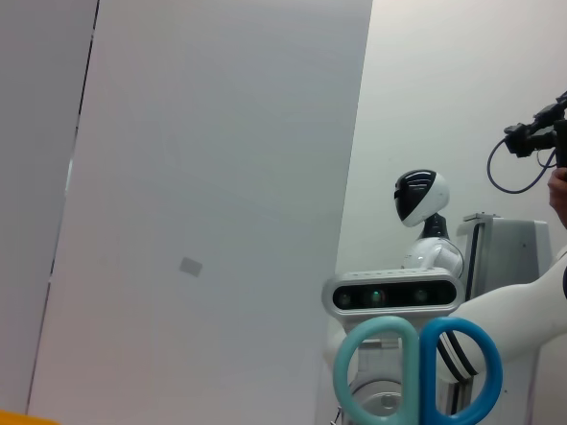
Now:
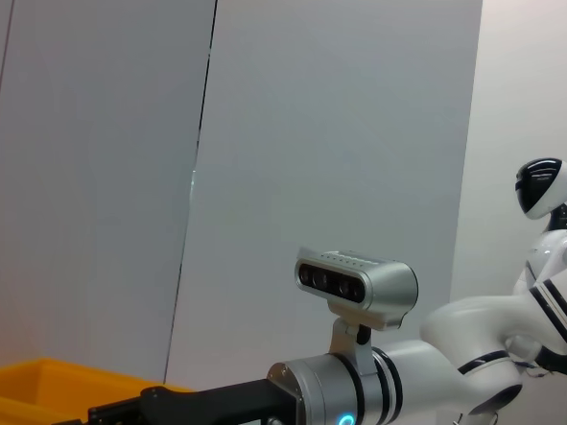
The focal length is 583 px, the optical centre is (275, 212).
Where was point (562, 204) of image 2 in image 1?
[435, 214]
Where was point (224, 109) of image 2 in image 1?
[106, 106]
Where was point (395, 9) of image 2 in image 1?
[288, 17]
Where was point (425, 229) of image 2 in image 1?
[309, 241]
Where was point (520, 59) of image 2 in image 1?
[403, 74]
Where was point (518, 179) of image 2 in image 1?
[397, 189]
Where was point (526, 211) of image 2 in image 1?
[402, 219]
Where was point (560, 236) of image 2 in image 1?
[432, 243]
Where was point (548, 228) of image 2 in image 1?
[421, 236]
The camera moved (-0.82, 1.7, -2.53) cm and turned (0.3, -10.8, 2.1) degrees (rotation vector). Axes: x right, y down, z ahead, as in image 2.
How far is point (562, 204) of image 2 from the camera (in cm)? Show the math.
In image 1: (435, 214)
Lens distortion: small
With the camera's turn undone = (435, 214) rotated by (-0.3, 10.8, -2.1) degrees = (561, 209)
Disparity in y = 209 - 204 = 5 px, too small to triangulate
Depth by eye: about 208.4 cm
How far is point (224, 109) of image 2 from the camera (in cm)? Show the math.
In image 1: (106, 106)
Lens distortion: small
With the camera's turn undone = (106, 106) rotated by (-0.3, 10.8, -2.1) degrees = (217, 117)
Disparity in y = 117 - 109 = 8 px, too small to triangulate
Depth by eye: about 92.5 cm
